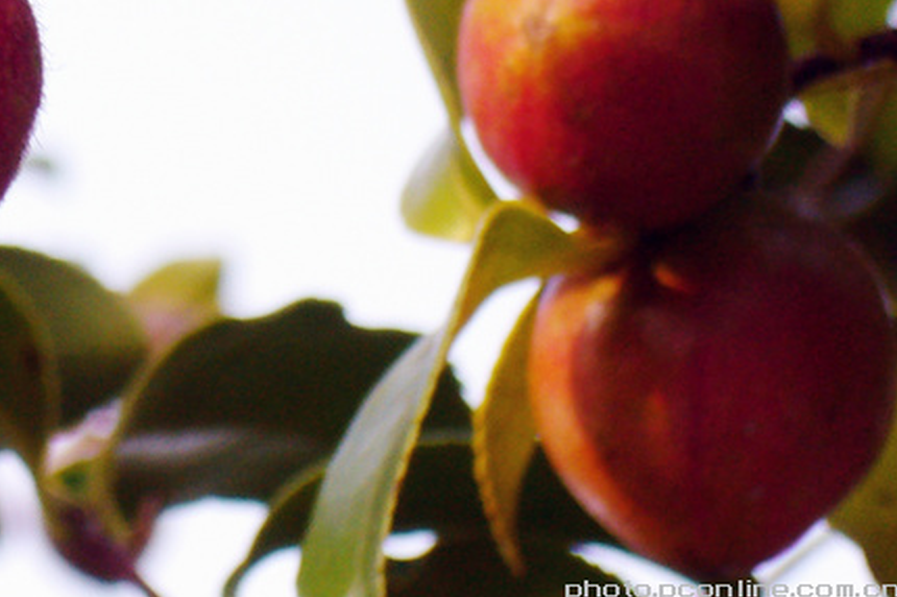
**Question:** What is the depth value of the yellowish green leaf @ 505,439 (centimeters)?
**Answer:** 18.5 centimeters from the camera.

